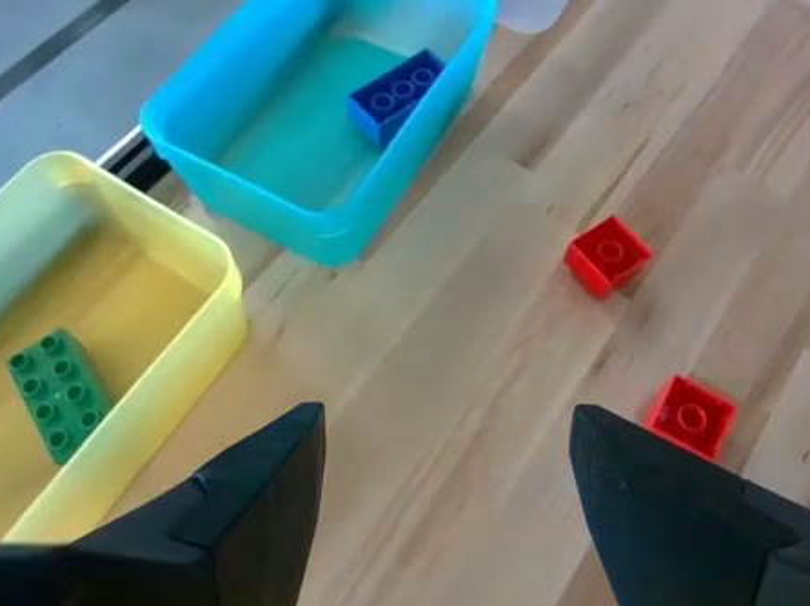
Sliding a ruler held flat across the picture from its bottom edge upward, which of the red block at (609, 254) or the green block at (57, 381) does the ruler reach first? the green block
Does a tool sliding straight from the red block at (609, 254) to the blue brick at (384, 102) move toward the image's left edge? yes
Two claims: the red block at (609, 254) is to the left of the blue brick at (384, 102), or the red block at (609, 254) is to the right of the blue brick at (384, 102), from the camera's view. Which direction appears in the false claim: left or right? left
